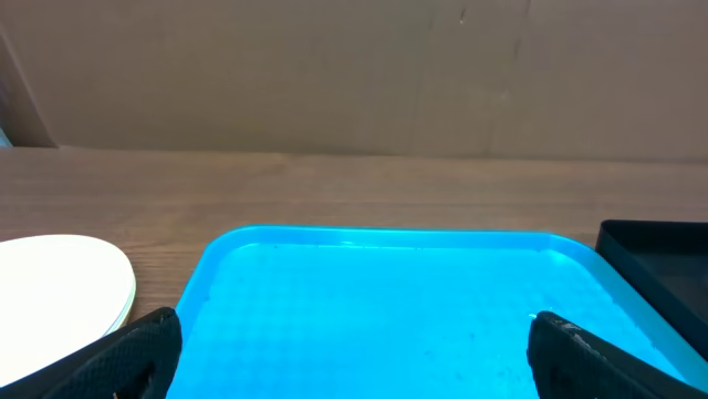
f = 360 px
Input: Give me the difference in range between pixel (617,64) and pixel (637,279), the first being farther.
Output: 0.234 m
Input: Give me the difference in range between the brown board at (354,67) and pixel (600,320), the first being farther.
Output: 0.228 m
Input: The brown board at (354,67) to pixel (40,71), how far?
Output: 0.475 m
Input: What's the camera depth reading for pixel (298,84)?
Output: 0.559 m
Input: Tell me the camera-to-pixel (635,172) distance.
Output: 0.610 m
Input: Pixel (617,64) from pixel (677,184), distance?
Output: 0.216 m
